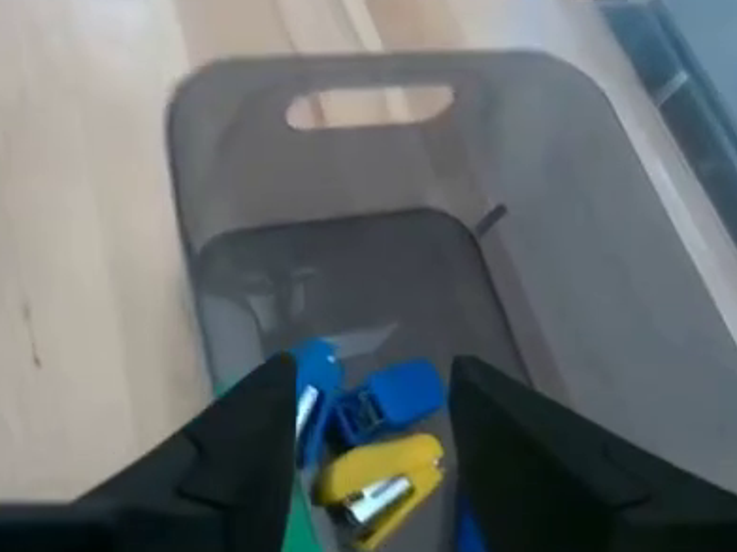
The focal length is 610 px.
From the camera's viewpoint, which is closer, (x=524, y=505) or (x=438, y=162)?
(x=524, y=505)

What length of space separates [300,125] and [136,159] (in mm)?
77

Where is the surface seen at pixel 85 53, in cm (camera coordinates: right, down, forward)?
(-11.7, -9.2, 24.4)

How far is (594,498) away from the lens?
0.203 ft

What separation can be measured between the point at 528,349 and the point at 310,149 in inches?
4.55

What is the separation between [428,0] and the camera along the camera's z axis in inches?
12.55

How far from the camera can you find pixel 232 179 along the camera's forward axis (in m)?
0.203

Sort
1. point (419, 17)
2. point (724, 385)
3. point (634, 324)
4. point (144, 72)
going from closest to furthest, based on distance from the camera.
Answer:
point (724, 385) → point (634, 324) → point (144, 72) → point (419, 17)

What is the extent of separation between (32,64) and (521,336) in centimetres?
22.2

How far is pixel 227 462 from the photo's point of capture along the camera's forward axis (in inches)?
2.58

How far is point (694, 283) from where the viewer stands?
0.179 meters

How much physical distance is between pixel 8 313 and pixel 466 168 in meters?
0.173

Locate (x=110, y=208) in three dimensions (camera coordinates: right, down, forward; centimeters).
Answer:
(-9.5, -2.5, 21.9)

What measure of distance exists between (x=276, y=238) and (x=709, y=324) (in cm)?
14.5

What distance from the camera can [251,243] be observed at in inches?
8.99

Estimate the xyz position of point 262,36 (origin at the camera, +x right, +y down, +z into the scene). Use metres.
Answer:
(-0.048, -0.109, 0.276)

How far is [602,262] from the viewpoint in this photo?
20.7cm

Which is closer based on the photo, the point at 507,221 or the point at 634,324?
the point at 634,324

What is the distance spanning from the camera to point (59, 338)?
0.195 m

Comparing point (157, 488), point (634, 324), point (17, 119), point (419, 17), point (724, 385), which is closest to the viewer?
point (157, 488)

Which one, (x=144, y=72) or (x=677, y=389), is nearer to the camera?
(x=677, y=389)

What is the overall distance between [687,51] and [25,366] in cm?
33.3

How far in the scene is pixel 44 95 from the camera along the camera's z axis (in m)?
0.230
